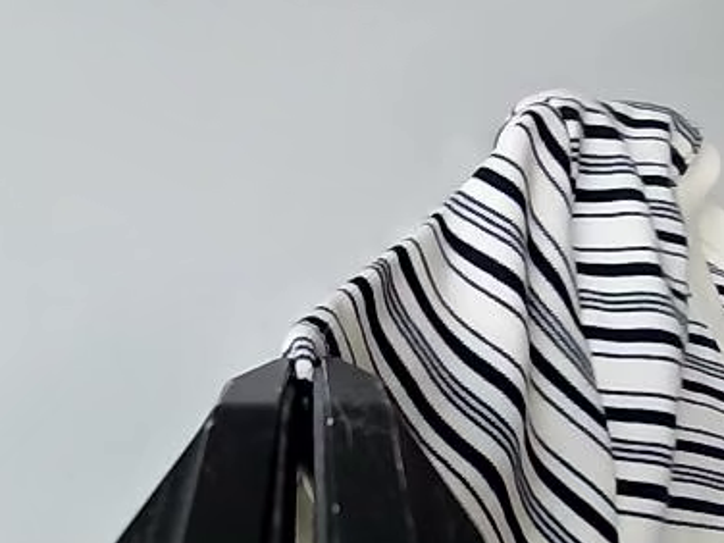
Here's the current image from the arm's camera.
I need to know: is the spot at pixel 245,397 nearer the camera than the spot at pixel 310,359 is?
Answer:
yes
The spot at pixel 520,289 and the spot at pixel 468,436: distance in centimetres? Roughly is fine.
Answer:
approximately 4 cm
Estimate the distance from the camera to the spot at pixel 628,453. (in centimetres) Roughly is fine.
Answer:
approximately 14 cm
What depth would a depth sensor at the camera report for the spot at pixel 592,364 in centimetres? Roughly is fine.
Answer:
approximately 15 cm
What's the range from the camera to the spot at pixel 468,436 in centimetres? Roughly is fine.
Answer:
approximately 11 cm
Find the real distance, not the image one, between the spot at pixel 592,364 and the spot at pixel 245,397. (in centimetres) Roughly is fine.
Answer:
approximately 10 cm
